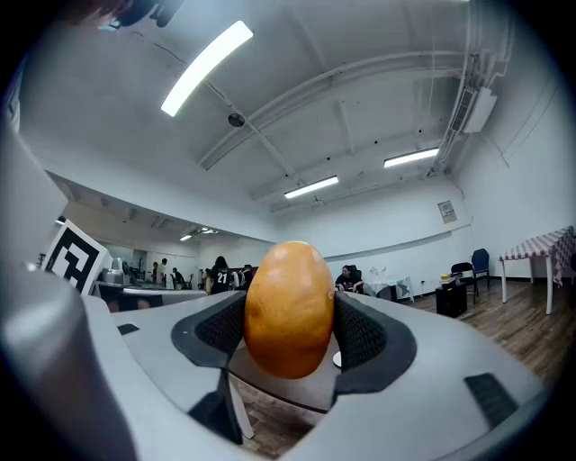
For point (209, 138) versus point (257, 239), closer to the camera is point (209, 138).
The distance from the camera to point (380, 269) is 337 cm.
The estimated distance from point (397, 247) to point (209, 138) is 534 cm.
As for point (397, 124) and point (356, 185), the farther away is point (356, 185).
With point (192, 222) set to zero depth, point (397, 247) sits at 69 cm.
